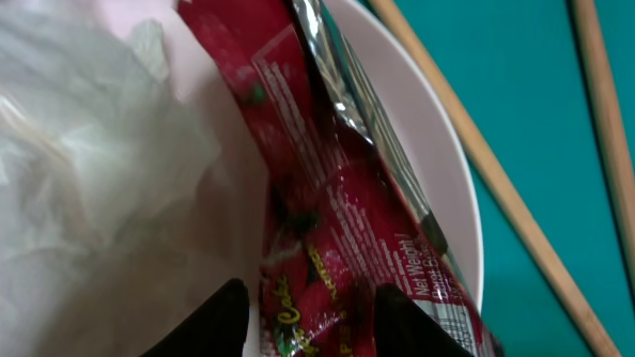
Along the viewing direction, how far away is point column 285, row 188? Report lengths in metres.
0.085 metres.

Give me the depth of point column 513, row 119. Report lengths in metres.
0.127 metres.

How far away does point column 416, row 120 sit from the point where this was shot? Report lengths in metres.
0.095 metres.

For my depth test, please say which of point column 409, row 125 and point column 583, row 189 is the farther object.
Point column 583, row 189.

